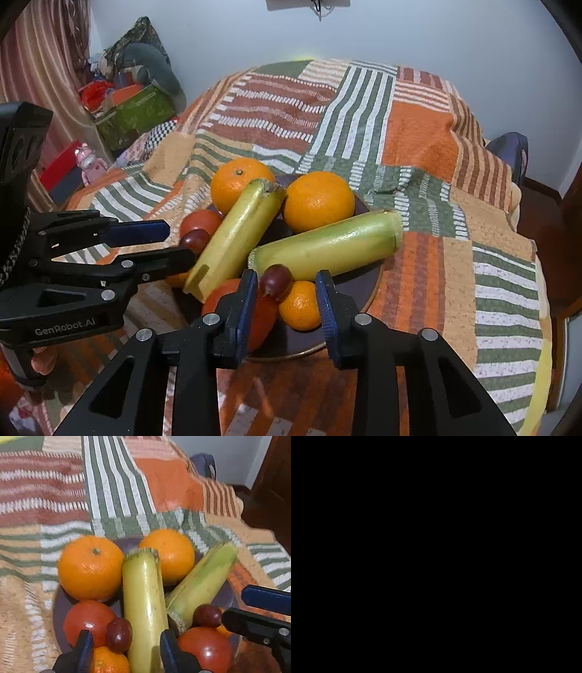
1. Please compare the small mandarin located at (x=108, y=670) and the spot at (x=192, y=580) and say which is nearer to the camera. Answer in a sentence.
That's the small mandarin located at (x=108, y=670).
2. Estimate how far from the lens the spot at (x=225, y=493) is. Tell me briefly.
Somewhere near 43.7 cm.
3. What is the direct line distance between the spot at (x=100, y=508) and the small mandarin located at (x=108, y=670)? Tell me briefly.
Just about 25.4 cm.
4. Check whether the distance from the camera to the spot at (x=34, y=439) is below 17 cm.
nope
